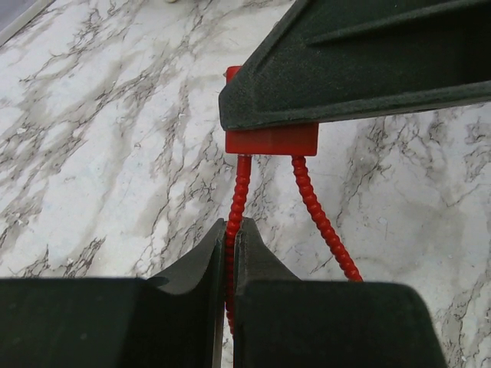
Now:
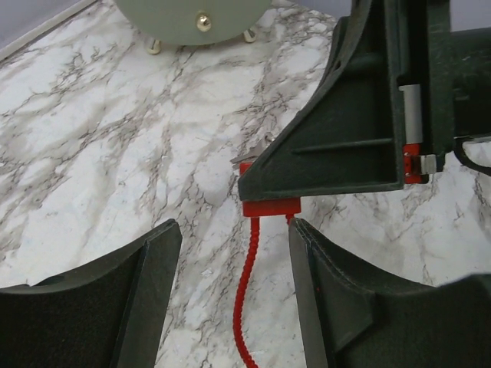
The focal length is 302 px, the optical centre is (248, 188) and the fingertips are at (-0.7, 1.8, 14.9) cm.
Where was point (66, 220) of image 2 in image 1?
[83, 184]
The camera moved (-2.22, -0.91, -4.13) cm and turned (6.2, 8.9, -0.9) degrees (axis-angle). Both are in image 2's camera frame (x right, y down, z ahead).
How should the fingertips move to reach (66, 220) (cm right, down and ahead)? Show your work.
Same point in image 1: (83, 184)
Lens distortion: small
Without the rotation = (83, 184) rotated by (-6.2, -8.9, 0.9) degrees = (15, 215)
Disparity in x = 15 - 66 = -51 px
Pixels from centre = 15 - 248 = -233 px
Depth = (focal length * move right - pixels from centre * move ahead) / disparity = (302 * (-2.22) - (-233) * (-4.13)) / (-51) = (-670.44 - 962.29) / (-51) = -1632.73 / (-51) = 32.0 cm
Right of the camera: about -19.5 cm
Down from the camera: about 3.5 cm
Offset = (right, down, depth) - fingertips = (-19.5, 3.5, 32.0) - (-0.7, 1.8, 14.9) = (-18.8, 1.7, 17.1) cm
Between the fingers? no
